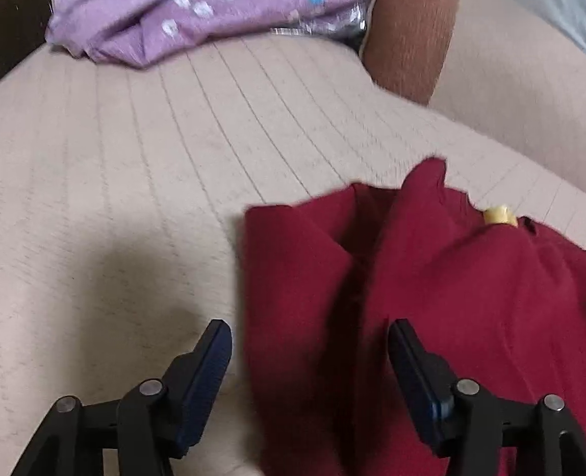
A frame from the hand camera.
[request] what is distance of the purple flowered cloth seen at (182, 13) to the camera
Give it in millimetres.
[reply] About 257 mm from the camera.
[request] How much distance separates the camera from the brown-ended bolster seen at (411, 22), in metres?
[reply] Approximately 0.313 m.
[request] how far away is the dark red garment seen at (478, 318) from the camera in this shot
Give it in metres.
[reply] I'd estimate 0.135 m.
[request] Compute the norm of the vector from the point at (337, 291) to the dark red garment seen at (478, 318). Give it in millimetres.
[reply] They're about 76 mm apart.
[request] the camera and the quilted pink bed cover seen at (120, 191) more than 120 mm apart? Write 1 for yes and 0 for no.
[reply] 1
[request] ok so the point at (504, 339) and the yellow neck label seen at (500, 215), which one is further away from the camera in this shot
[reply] That's the yellow neck label seen at (500, 215).
